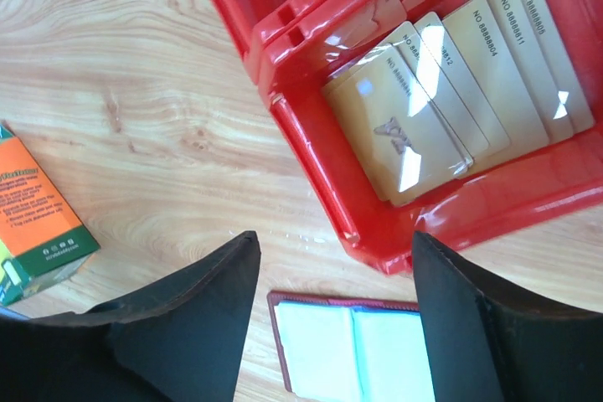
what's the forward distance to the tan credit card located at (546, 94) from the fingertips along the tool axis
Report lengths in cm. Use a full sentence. Only counting the approach direction, the tan credit card located at (546, 94) is forward of the fingertip plane by 8.2 cm.
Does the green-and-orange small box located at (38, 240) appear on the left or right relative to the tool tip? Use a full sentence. Aligning the TCP with the green-and-orange small box located at (38, 240) requires a shift to the left.
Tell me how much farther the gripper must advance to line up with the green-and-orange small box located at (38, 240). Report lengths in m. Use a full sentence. In the pointing direction, the distance still to close between the jaws and the green-and-orange small box located at (38, 240) is 0.097 m.
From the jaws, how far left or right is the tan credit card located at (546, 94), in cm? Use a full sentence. Relative to the jaws, the side-to-side position of the tan credit card located at (546, 94) is 11.7 cm to the right.
